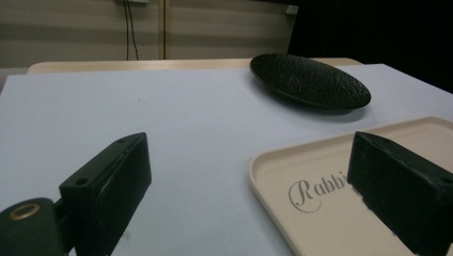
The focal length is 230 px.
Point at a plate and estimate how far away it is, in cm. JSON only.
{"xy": [309, 80], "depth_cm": 42.3}
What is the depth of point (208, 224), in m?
0.17
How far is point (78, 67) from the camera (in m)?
0.40
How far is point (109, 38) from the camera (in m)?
1.27
